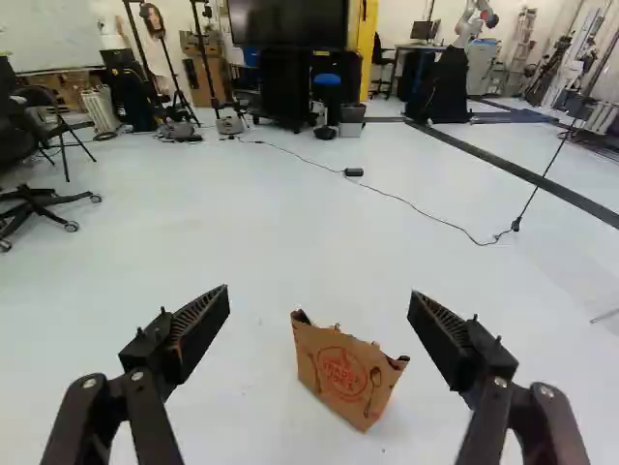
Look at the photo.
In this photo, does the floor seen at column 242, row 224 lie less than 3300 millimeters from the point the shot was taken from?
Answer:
Yes
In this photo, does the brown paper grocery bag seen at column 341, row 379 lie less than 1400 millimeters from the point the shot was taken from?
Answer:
Yes
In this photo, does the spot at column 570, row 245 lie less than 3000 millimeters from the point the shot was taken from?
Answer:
Yes
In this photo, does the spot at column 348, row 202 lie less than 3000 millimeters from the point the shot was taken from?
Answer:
Yes
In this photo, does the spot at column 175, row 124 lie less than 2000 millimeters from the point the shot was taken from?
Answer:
No
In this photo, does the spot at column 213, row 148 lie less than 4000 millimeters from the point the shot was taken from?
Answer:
Yes
